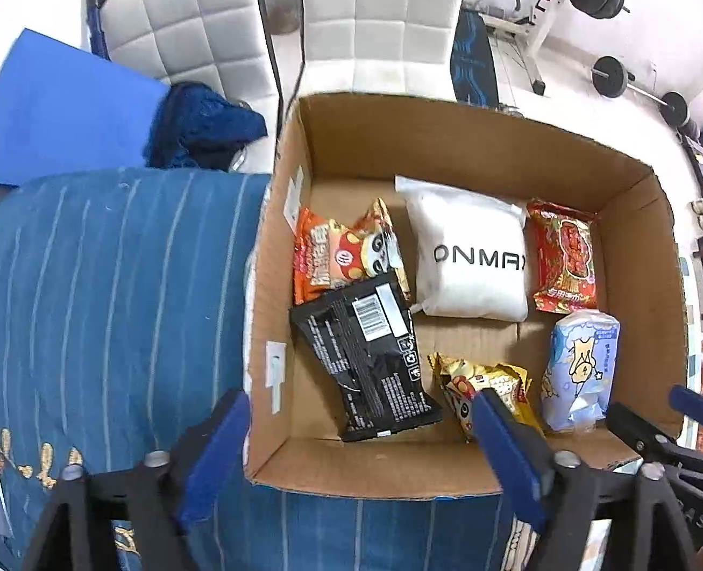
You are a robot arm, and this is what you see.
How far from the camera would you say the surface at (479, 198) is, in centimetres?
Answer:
Roughly 25.5 centimetres
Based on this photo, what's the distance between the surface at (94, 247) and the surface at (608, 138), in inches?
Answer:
Roughly 81.6 inches
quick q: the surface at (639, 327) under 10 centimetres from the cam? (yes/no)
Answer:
No
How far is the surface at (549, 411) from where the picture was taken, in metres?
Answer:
Roughly 0.225 metres
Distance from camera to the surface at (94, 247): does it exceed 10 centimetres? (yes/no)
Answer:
Yes
